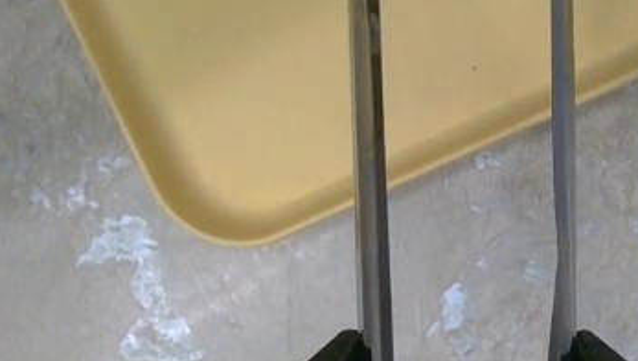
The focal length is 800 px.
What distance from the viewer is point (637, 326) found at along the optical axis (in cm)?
25.2

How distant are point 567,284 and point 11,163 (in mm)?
208

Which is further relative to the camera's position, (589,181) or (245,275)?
(245,275)

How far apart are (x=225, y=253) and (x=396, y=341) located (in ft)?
0.226

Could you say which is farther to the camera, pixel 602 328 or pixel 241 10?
pixel 241 10

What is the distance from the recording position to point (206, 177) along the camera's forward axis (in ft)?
0.964

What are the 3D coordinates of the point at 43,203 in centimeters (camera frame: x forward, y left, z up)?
(32.1, 9.9, -0.8)

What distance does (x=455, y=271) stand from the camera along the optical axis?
27.1 centimetres

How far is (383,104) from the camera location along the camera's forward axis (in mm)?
265

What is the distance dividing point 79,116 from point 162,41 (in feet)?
0.146

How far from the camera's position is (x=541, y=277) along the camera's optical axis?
26.0 centimetres

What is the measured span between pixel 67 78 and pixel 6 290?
87mm

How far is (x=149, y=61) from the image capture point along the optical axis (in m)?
0.293

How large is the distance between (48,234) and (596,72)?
20.9 centimetres

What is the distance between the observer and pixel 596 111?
24.4 centimetres

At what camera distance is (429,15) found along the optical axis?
10.07 inches

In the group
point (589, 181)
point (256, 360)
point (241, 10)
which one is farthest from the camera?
point (256, 360)

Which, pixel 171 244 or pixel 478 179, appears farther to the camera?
pixel 171 244

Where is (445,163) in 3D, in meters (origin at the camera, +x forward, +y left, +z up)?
(0.251, -0.041, 0.005)

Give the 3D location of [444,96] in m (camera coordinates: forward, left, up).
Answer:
(0.259, -0.041, 0.027)

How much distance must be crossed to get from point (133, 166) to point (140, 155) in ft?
0.067

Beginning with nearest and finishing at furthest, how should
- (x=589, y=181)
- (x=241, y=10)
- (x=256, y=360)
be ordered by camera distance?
(x=589, y=181), (x=241, y=10), (x=256, y=360)

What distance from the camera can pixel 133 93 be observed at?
0.964 feet
